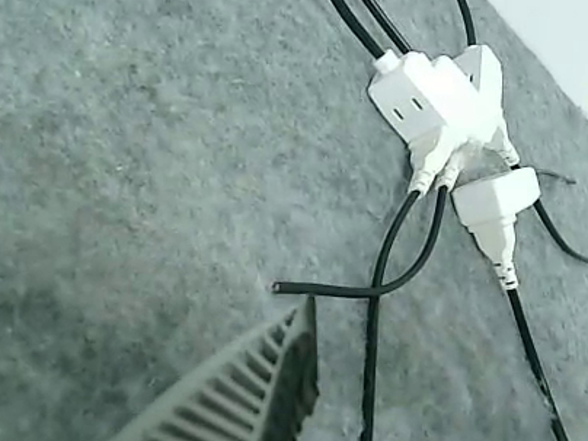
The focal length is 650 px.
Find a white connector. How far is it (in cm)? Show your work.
Position in the image: (440, 102)
Endpoints: (431, 62), (454, 182)
Size in pixels = sqrt((454 - 431)^2 + (182 - 62)^2) = 122 px
Real size: about 5.8 cm
Distance from the camera = focal length * real size / size in pixels = 650 * 5.8 / 122 = 30.9 cm
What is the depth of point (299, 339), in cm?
10.4
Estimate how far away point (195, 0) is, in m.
0.244
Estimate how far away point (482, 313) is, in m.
0.327
